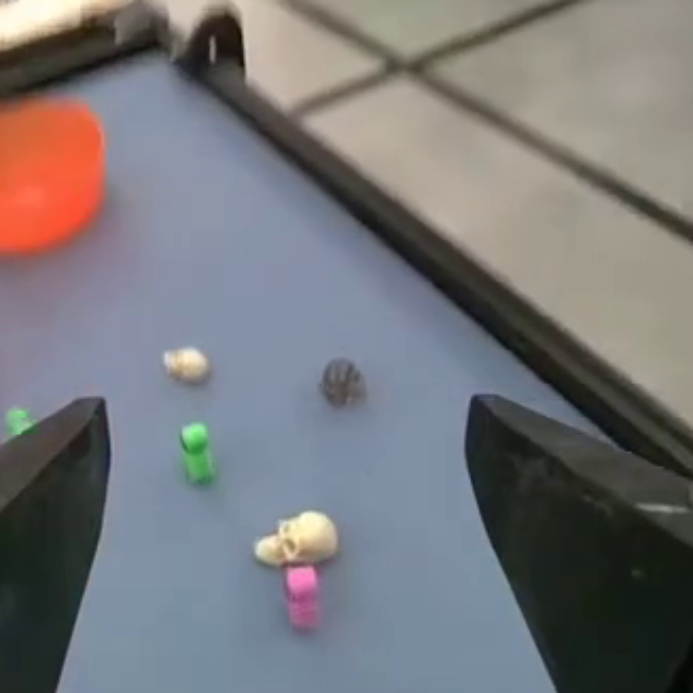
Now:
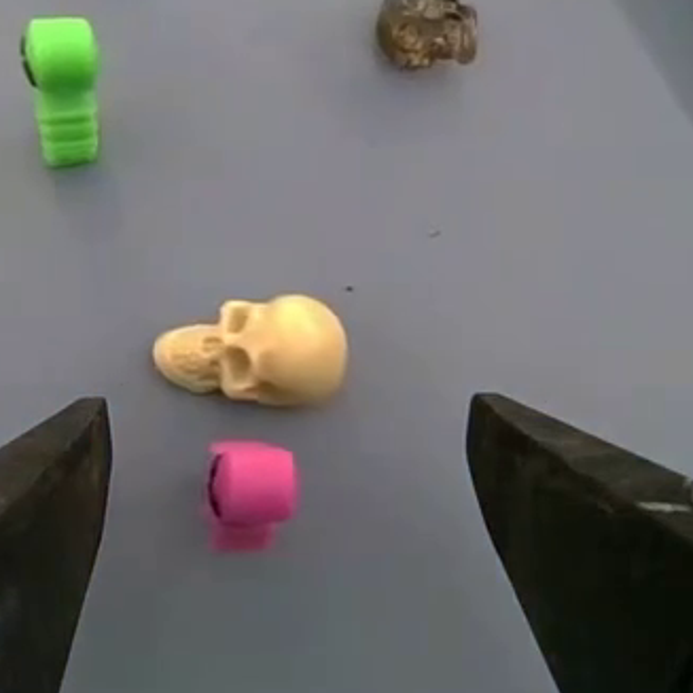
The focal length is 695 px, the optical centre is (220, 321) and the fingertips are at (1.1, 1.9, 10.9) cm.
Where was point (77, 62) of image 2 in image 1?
[201, 439]
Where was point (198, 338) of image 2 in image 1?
[271, 541]
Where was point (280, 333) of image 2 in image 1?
[304, 528]
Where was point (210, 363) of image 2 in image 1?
[278, 549]
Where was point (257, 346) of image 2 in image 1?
[295, 536]
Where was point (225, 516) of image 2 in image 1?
[291, 598]
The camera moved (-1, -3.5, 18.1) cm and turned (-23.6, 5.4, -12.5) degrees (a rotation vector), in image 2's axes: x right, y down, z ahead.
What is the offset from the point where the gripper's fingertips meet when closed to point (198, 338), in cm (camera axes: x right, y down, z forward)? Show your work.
In image 1: (271, 541)
Lens distortion: small
With the camera's turn undone = (271, 541) rotated by (23.6, -5.4, 12.5) degrees = (188, 248)
Shift in y = 248 - 338 = -90 px
Pixels from centre = 248 - 321 = -73 px
Depth = (focal length * move down - pixels from centre * move ahead) / shift = (695 * (-3.5) - (-73) * 18.1) / (-90) = (-2432.5 - (-1321.3)) / (-90) = -1111.2 / (-90) = 12.3 cm
Right of the camera = (x - centre x) * depth / focal length = (198 - 220) * 12.3 / 695 = -0.4 cm
Down from the camera = (y - centre y) * depth / focal length = (338 - 321) * 12.3 / 695 = 0.3 cm
Offset = (right, down, depth) - fingertips = (-0.4, 0.3, 12.3) - (1.1, 1.9, 10.9) = (-1.5, -1.6, 1.4) cm
Between the fingers? no
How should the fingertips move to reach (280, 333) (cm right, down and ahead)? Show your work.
In image 1: (304, 528)
Lens distortion: small
With the camera's turn undone = (304, 528) rotated by (23.6, -5.4, 12.5) degrees = (222, 243)
Shift in y = 243 - 333 = -90 px
Pixels from centre = 243 - 321 = -78 px
Depth = (focal length * move down - pixels from centre * move ahead) / shift = (695 * (-3.5) - (-78) * 18.1) / (-90) = (-2432.5 - (-1411.8)) / (-90) = -1020.7 / (-90) = 11.3 cm
Right of the camera = (x - centre x) * depth / focal length = (280 - 220) * 11.3 / 695 = 1.0 cm
Down from the camera = (y - centre y) * depth / focal length = (333 - 321) * 11.3 / 695 = 0.2 cm
Offset = (right, down, depth) - fingertips = (1.0, 0.2, 11.3) - (1.1, 1.9, 10.9) = (-0.1, -1.7, 0.4) cm
Between the fingers? maybe
